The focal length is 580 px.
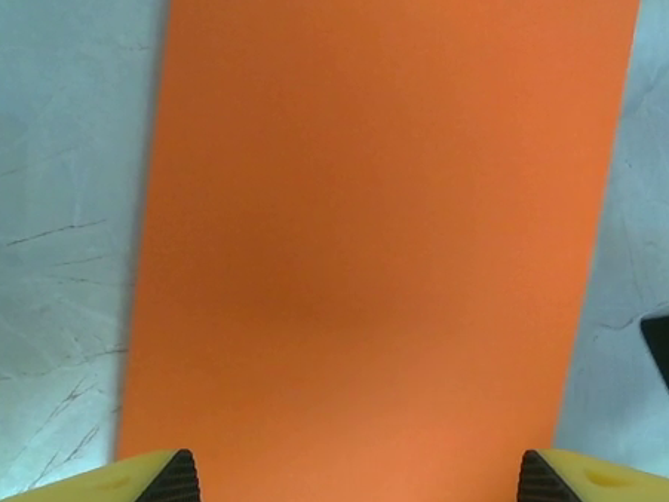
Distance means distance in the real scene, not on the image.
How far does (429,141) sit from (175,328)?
0.264 feet

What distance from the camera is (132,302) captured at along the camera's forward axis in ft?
0.387

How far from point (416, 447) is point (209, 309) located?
0.077 meters

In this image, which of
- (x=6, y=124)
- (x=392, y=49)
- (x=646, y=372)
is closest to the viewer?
(x=6, y=124)

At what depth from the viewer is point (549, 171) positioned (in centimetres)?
18.2

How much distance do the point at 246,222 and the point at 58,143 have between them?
1.57 inches

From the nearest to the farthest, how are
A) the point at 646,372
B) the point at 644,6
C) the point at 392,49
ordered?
the point at 392,49 < the point at 644,6 < the point at 646,372

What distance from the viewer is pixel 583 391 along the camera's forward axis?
8.28 inches

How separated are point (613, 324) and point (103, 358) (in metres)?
0.181

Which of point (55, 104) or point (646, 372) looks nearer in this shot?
point (55, 104)

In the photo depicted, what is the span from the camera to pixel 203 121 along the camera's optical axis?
12.1cm

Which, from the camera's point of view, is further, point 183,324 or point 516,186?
point 516,186

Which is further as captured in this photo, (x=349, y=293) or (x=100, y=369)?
(x=349, y=293)

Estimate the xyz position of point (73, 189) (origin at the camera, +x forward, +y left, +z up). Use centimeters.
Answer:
(11.0, 4.9, 1.1)

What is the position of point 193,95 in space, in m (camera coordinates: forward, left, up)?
(0.119, 0.029, 0.031)

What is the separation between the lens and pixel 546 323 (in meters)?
0.191

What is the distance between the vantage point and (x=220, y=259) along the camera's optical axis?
0.126 m

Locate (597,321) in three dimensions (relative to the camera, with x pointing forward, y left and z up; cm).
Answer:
(21.0, -9.6, -2.6)

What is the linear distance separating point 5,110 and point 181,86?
0.032m

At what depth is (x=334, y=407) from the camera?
0.148 metres

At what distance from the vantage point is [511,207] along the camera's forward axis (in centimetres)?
17.5

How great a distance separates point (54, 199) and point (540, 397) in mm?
160

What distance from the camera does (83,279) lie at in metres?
0.113
